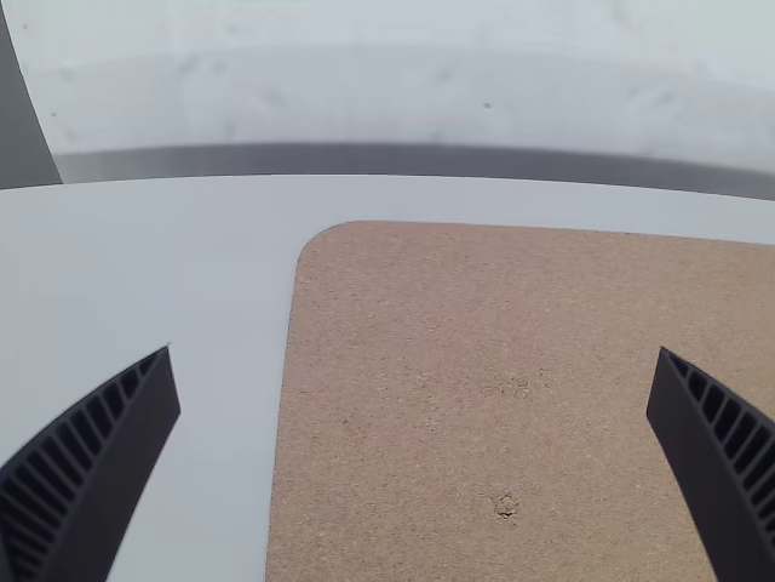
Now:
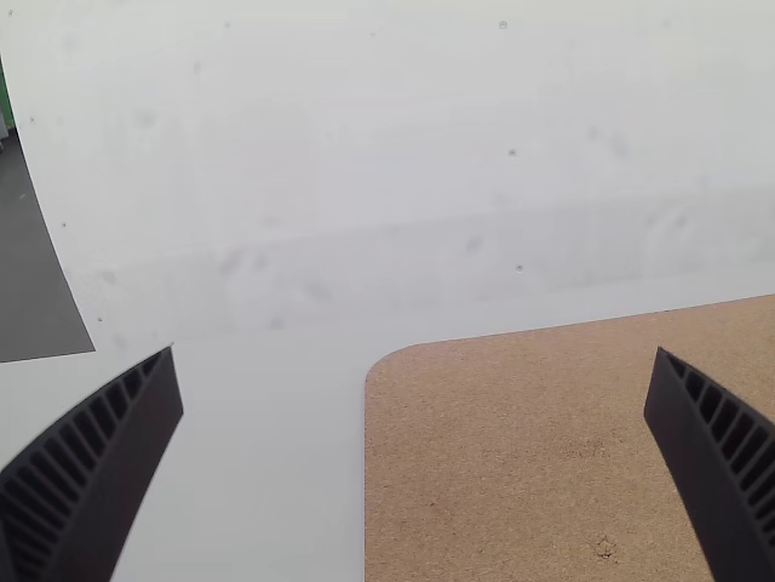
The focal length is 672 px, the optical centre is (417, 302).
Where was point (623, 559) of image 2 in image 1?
[521, 522]
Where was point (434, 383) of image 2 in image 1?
[367, 274]
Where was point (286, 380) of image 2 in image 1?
[218, 244]
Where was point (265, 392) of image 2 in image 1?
[195, 257]
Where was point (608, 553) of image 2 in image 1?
[508, 512]
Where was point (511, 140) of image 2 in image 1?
out of view
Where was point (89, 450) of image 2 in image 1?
on the gripper
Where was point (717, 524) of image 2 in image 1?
on the gripper
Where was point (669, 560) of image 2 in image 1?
[565, 534]
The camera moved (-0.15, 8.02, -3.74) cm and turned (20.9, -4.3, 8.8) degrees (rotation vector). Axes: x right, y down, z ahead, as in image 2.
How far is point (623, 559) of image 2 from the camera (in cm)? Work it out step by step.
Same point in image 1: (521, 522)
Lens distortion: too large to triangulate
Depth ≈ 29.5 cm
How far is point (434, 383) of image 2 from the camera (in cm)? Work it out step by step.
Same point in image 1: (367, 274)
Lens distortion: small
Corrected for the turn = (367, 274) rotated by (-20.9, 4.3, -8.8) degrees = (432, 530)
Shift in y = 530 − 383 = 147 px
Pixels from centre = 530 − 302 = 228 px
Depth = (focal length × move down − pixels from centre × move ahead) ÷ shift = (672 × 8.02 − 228 × (-3.74)) ÷ 147 = (5389.44 − (-852.72)) ÷ 147 = 6242.16 ÷ 147 = 42.5 cm
